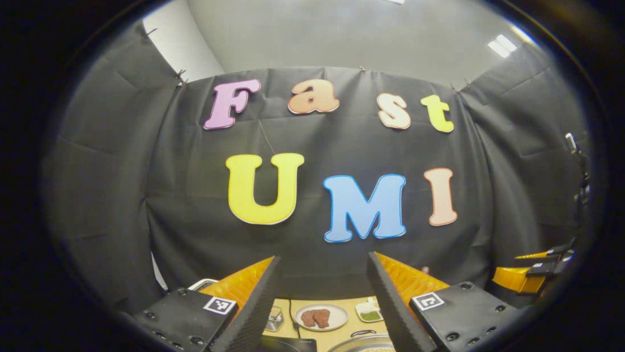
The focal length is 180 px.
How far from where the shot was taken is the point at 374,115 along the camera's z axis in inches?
33.37

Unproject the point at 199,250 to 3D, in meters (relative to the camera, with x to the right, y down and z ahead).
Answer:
(-0.559, 0.413, 0.695)

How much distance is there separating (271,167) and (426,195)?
2.509ft

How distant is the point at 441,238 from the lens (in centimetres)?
72.3

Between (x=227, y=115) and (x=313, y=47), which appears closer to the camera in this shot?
(x=227, y=115)

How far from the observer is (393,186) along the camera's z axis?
779 millimetres

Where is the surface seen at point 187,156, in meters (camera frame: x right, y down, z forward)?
(-0.643, -0.113, 0.770)

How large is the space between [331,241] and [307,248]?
10.9 centimetres

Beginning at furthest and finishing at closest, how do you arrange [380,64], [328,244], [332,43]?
[380,64], [332,43], [328,244]

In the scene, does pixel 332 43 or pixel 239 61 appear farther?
pixel 239 61

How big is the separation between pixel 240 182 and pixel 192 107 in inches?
25.62

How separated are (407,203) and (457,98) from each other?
990mm

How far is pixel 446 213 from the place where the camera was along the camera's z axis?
74.4 cm

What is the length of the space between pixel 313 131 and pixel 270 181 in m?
0.33

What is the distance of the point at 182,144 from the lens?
78.3 cm

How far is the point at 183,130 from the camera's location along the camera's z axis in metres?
0.80

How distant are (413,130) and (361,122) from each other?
30.1 centimetres

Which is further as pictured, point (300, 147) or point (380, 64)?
point (380, 64)

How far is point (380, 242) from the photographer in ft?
2.41

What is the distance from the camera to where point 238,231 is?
0.72 m

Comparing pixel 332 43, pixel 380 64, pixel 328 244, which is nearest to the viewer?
pixel 328 244

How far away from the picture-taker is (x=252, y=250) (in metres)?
0.72

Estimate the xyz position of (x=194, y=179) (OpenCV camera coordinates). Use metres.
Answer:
(-0.576, 0.020, 0.747)
